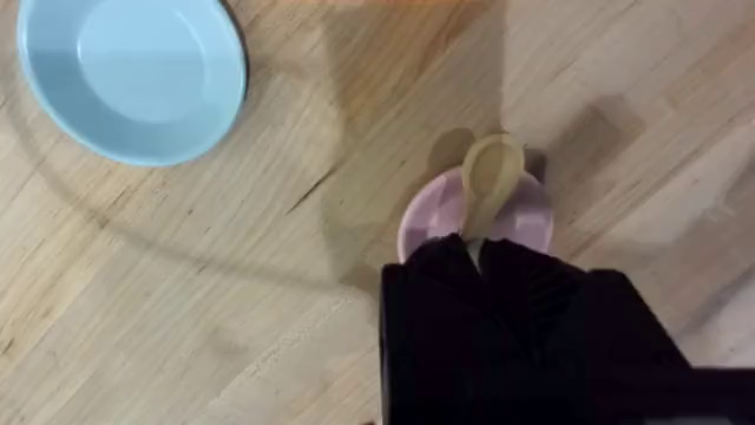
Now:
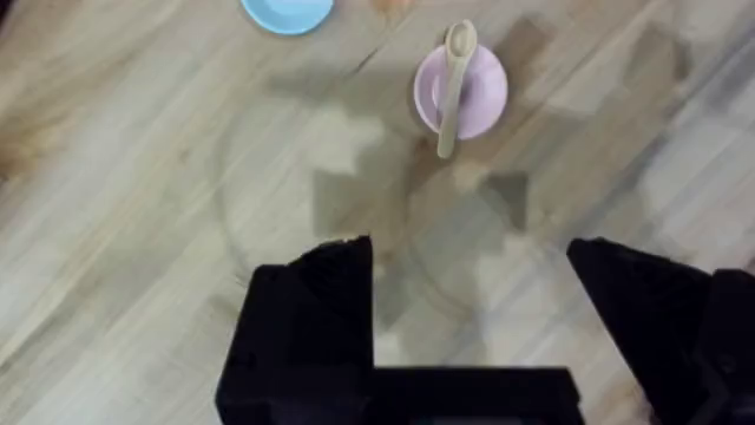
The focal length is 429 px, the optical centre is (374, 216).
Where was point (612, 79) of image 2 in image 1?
[711, 195]
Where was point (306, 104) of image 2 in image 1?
[211, 262]
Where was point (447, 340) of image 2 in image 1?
out of view
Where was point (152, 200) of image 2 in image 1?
out of view
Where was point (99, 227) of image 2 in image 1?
out of view
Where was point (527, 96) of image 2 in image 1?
[579, 225]
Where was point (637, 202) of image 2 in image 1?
[700, 344]
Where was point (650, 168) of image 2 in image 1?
[729, 305]
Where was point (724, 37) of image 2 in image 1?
out of view
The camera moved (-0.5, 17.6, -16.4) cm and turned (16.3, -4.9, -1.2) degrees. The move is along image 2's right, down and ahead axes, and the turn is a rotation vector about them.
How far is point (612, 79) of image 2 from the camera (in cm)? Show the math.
In image 1: (711, 195)
Lens distortion: small
Without the rotation = (711, 195) rotated by (-16.3, 4.9, 1.2) degrees = (786, 331)
Shift in y = 331 − 79 = 252 px
Pixels from centre = 331 − 216 = 115 px
Depth = (focal length × move down − pixels from centre × move ahead) ÷ shift = (429 × 17.6 − 115 × (-16.4)) ÷ 252 = (7550.4 − (-1886)) ÷ 252 = 9436.4 ÷ 252 = 37.4 cm
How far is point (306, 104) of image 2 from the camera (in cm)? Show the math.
In image 1: (211, 262)
Lens distortion: small
Without the rotation = (211, 262) rotated by (-16.3, 4.9, 1.2) degrees = (240, 386)
Shift in y = 386 − 104 = 282 px
Pixels from centre = 386 − 216 = 170 px
Depth = (focal length × move down − pixels from centre × move ahead) ÷ shift = (429 × 17.6 − 170 × (-16.4)) ÷ 282 = (7550.4 − (-2788)) ÷ 282 = 10338.4 ÷ 282 = 36.7 cm
